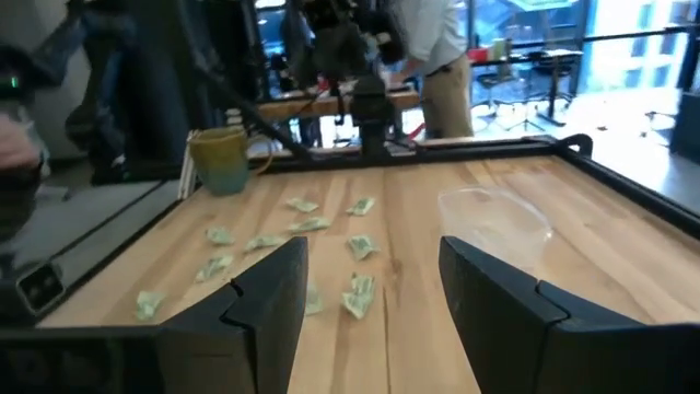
range to the table at column 410, row 230 (metres)	0.48
camera-to-point column 540, row 238 distance (metres)	0.37
depth of point column 418, row 270 (metres)	0.40
lens-to-point column 698, row 91 distance (metres)	2.84
deeper object, point column 646, row 265 vs point column 636, row 27	point column 636, row 27
point column 520, row 38 range from camera (metres)	4.11
depth to point column 619, row 85 (metres)	4.13
